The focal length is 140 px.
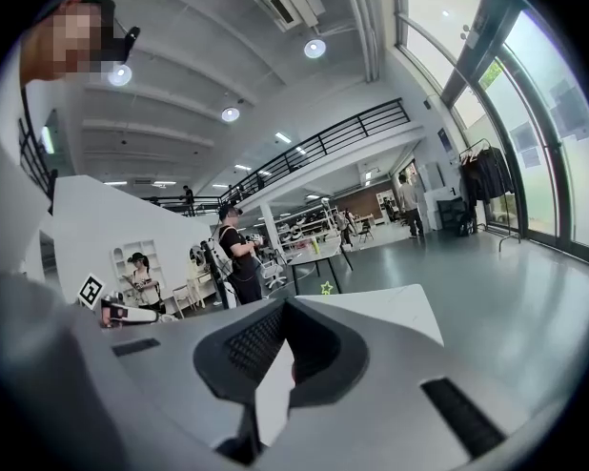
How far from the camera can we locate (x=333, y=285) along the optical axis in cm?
250.9

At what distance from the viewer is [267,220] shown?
5174 millimetres

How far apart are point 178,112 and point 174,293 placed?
5.678 metres

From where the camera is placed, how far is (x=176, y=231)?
3.127m

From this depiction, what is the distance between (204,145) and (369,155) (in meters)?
6.504

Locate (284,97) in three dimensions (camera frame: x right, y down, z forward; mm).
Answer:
(-311, -4845, 3869)

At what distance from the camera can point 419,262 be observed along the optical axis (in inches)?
81.73

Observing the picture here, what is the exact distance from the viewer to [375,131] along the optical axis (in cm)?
320.2

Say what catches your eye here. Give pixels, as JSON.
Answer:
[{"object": "star", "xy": [328, 287]}]

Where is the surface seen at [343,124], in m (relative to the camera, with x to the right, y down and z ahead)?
(1.477, -3.256, 3.498)

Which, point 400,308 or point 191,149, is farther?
point 191,149

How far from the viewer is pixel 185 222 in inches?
134.35

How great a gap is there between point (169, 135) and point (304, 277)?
6.899 meters

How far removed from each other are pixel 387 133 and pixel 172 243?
6.115 meters

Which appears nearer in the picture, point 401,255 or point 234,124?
point 401,255

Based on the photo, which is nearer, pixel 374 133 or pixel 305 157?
pixel 374 133

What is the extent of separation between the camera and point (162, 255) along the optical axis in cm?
265.4

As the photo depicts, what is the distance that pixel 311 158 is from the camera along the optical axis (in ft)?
13.929
